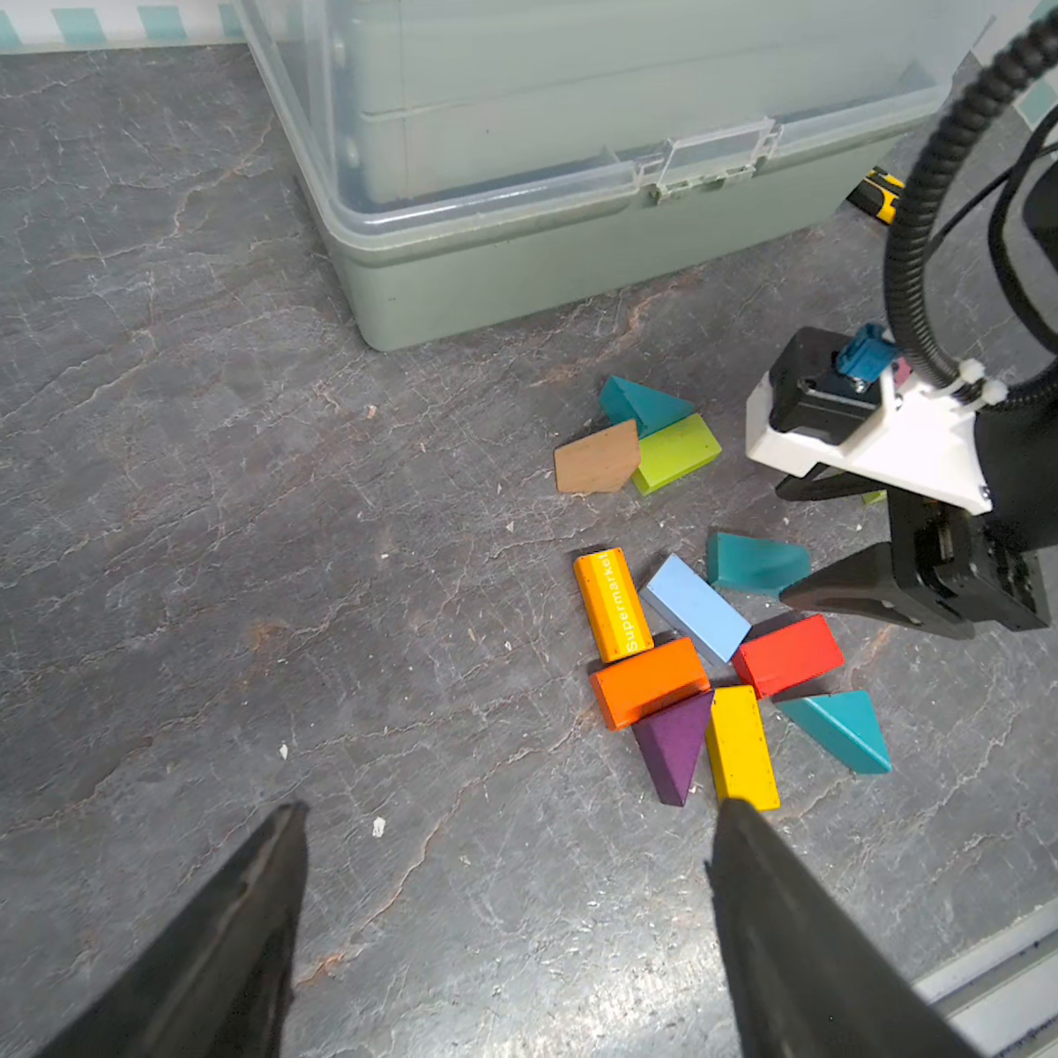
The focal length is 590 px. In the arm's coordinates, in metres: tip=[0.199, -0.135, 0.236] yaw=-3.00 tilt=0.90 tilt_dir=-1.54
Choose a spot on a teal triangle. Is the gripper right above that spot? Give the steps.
Teal triangle: at (656, 409)
Going straight down, the gripper lands at: (445, 815)
Offset right in the picture ~ 0.122 m
Offset up in the picture ~ 0.218 m
Picture right, in the arm's axes = (cos(yaw), sin(yaw)) = (cos(-3.00), sin(-3.00)) = (-0.990, -0.141)
Picture up, in the arm's axes = (-sin(yaw), cos(yaw)) = (0.141, -0.990)
Move = offset right * picture right + offset up * picture up = 0.122 * (-0.990, -0.141) + 0.218 * (0.141, -0.990) = (-0.090, -0.233) m
New position = tip + move = (0.199, -0.135) + (-0.090, -0.233) = (0.109, -0.368) m
Length of the move = sqrt((-0.090)**2 + (-0.233)**2) = 0.250 m
Lined up (within 0.02 m)? 0.250 >= 0.02, so no
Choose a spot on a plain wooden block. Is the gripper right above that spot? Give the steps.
Plain wooden block: at (598, 460)
Going straight down, the gripper lands at: (445, 815)
Offset right in the picture ~ 0.084 m
Offset up in the picture ~ 0.185 m
Picture right, in the arm's axes = (cos(yaw), sin(yaw)) = (cos(-3.00), sin(-3.00)) = (-0.990, -0.141)
Picture up, in the arm's axes = (-sin(yaw), cos(yaw)) = (0.141, -0.990)
Move = offset right * picture right + offset up * picture up = 0.084 * (-0.990, -0.141) + 0.185 * (0.141, -0.990) = (-0.057, -0.195) m
New position = tip + move = (0.199, -0.135) + (-0.057, -0.195) = (0.142, -0.330) m
Length of the move = sqrt((-0.057)**2 + (-0.195)**2) = 0.203 m
Lined up (within 0.02 m)? 0.203 >= 0.02, so no
